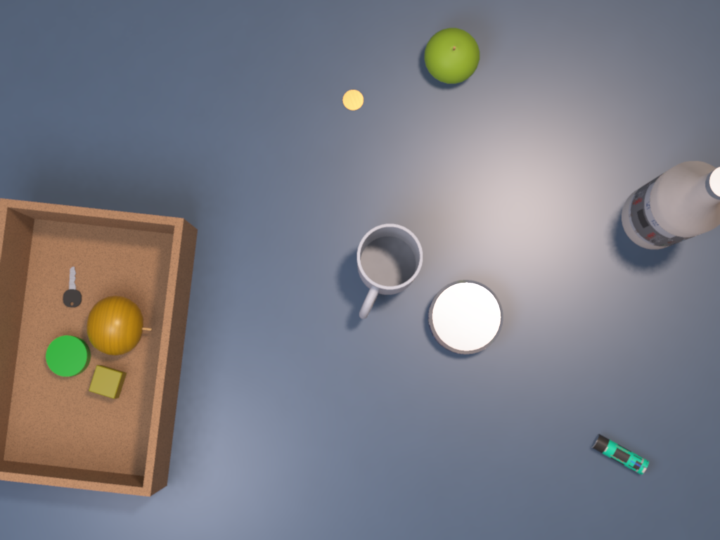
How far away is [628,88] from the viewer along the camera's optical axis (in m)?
1.528

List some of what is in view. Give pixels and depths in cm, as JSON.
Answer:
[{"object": "block", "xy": [107, 382], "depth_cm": 147.2}, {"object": "bottle", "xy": [673, 206], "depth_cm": 131.0}]

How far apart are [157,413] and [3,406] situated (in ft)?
0.680

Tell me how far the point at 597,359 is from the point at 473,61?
37.4cm

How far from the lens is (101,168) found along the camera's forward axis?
4.997ft

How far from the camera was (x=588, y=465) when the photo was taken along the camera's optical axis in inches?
58.96

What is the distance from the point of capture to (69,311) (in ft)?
4.949

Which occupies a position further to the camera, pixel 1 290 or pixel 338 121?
pixel 338 121

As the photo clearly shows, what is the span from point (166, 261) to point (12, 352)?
0.671 feet

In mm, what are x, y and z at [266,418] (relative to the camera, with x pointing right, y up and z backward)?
(-108, -173, -1502)

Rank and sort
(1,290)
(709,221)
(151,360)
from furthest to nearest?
(151,360), (1,290), (709,221)

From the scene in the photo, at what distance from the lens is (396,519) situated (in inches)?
58.81

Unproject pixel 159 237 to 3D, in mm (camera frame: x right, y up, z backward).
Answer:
(-235, 38, -1514)

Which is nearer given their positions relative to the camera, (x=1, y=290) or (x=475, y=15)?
(x=1, y=290)

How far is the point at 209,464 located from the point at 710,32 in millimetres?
779

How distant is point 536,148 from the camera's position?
4.999 ft

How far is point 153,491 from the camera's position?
1398 millimetres

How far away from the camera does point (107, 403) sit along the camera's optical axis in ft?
4.924
